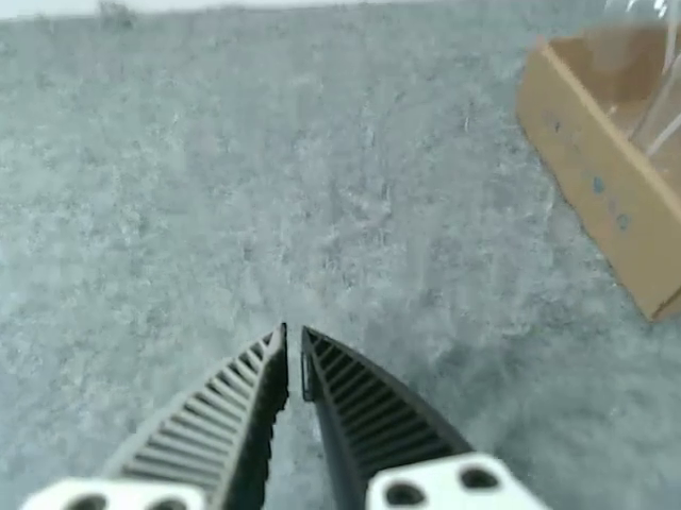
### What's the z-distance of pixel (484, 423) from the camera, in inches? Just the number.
7.4

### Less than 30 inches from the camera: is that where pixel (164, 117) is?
yes

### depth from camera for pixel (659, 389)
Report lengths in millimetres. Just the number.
188

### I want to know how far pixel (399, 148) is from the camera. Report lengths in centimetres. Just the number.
27.9

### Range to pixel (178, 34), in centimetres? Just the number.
40.8

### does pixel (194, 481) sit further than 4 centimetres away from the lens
yes

